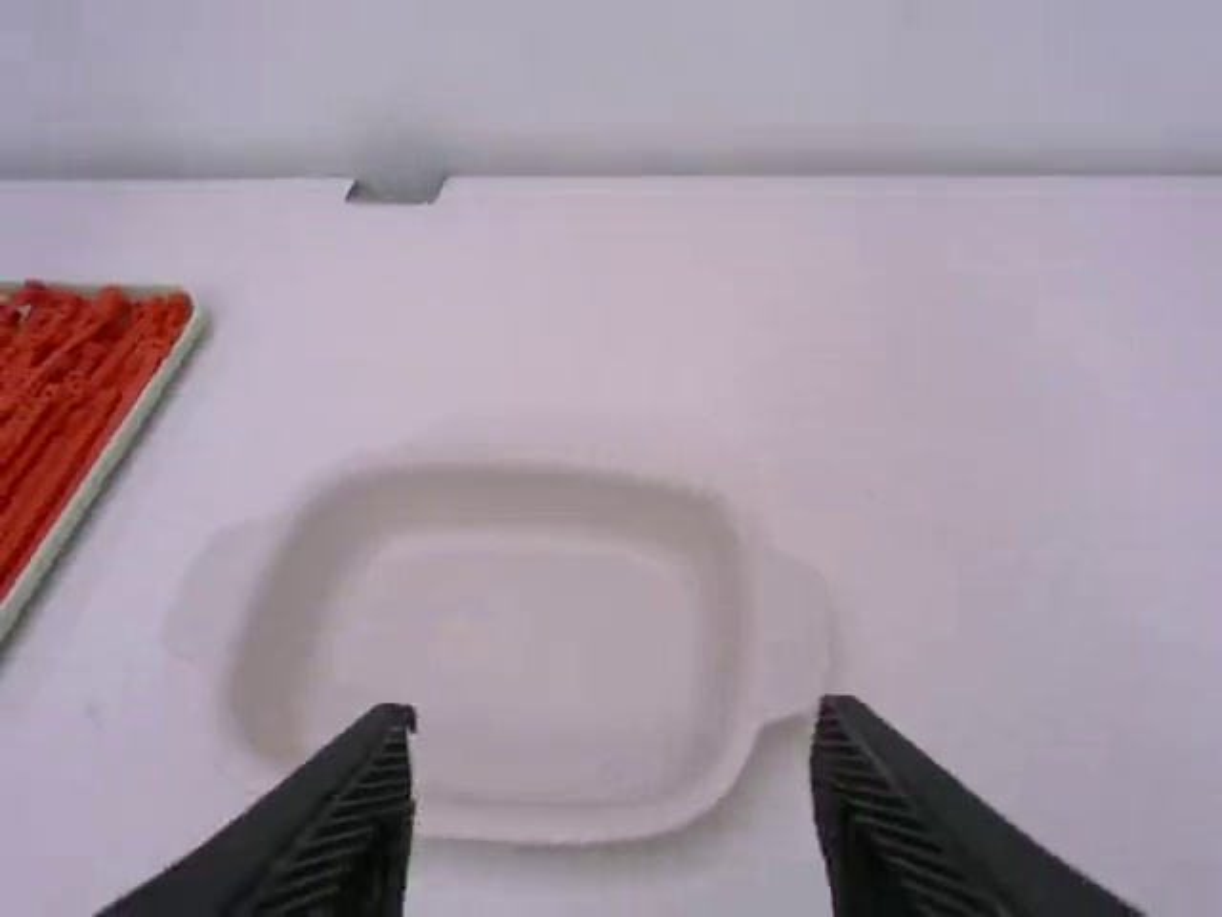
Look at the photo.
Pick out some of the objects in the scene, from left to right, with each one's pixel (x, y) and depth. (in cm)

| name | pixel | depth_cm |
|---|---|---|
| tray of red sticks | [83, 369] | 39.9 |
| white baking dish | [581, 654] | 29.5 |

